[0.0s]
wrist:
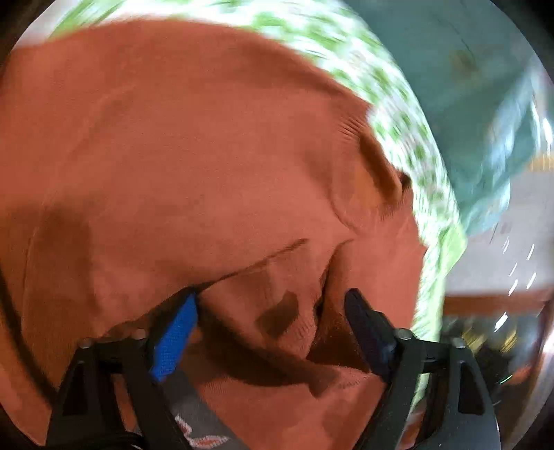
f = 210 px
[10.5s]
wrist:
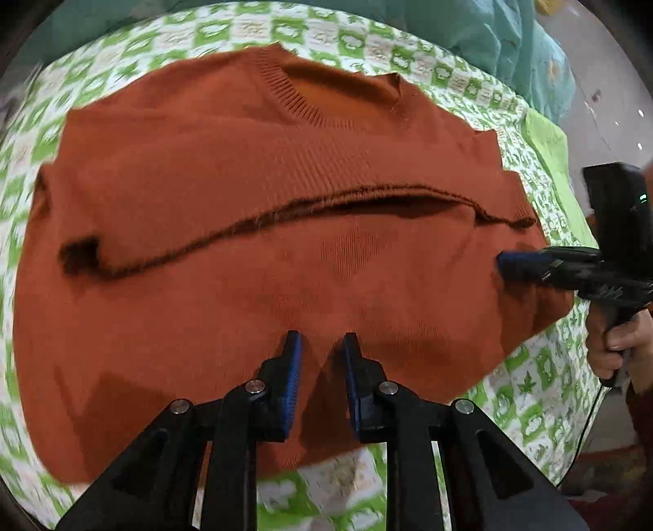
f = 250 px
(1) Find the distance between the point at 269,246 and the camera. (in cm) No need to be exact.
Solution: Around 13 centimetres.
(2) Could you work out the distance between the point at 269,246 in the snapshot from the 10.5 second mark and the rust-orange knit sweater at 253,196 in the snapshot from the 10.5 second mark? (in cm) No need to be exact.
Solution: Around 3 centimetres.
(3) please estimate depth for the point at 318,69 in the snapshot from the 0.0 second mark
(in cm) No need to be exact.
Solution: Around 12 centimetres.
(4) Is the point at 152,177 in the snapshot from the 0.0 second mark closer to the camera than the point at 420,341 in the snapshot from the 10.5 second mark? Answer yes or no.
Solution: Yes.
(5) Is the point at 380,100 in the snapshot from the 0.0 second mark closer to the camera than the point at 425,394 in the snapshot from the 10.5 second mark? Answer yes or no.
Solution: No.
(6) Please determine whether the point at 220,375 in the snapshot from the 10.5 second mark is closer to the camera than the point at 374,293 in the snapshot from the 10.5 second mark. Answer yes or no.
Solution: Yes.
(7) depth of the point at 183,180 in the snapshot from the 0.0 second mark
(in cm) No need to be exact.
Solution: Around 9 centimetres.
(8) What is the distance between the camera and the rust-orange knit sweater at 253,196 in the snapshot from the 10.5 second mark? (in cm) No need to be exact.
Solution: Around 12 centimetres.
